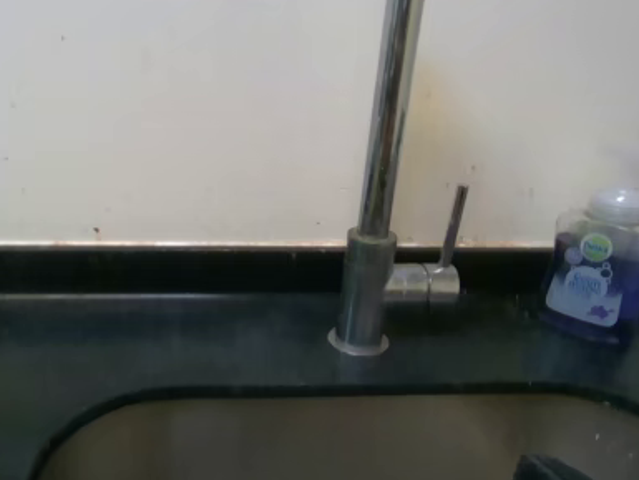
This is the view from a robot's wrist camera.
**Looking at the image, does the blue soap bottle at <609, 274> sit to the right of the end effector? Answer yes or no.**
Yes.

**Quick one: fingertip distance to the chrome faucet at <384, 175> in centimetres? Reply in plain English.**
Measured at the fingertips, my distance to the chrome faucet at <384, 175> is 31.1cm.

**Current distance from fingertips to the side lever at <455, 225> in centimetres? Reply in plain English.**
From the end effector fingertips to the side lever at <455, 225> it is 37.2cm.

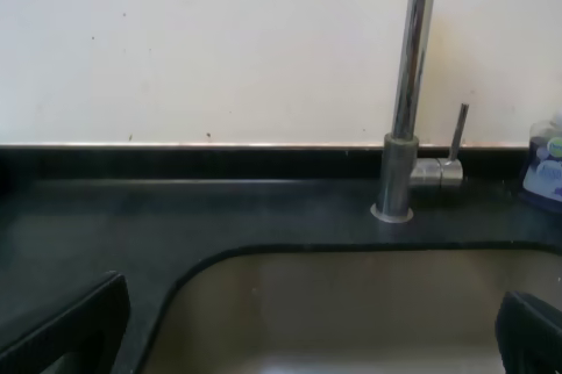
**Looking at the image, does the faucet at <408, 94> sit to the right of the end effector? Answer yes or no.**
Yes.

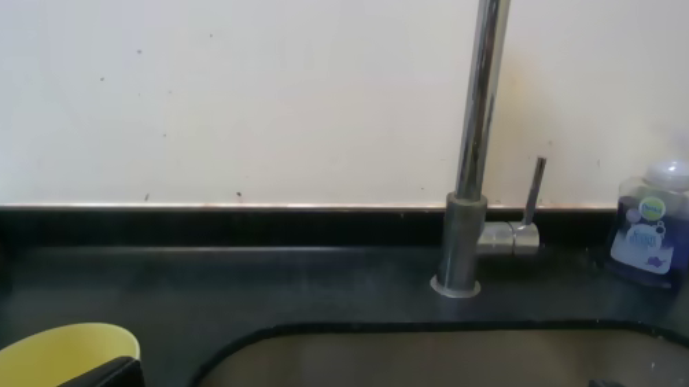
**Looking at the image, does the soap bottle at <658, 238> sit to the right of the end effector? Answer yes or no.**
Yes.

